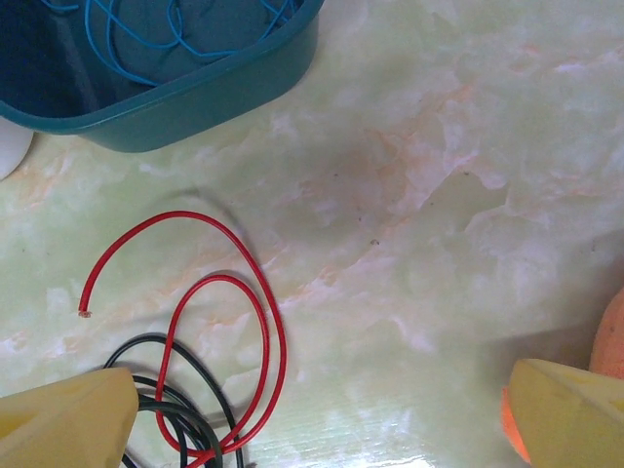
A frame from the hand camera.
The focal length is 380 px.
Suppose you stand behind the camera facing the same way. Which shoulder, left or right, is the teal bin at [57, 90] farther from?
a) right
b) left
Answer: a) right
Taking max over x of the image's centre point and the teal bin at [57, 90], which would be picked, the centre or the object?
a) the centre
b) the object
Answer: a) the centre
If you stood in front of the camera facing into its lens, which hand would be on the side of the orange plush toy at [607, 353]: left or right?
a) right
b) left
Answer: b) left
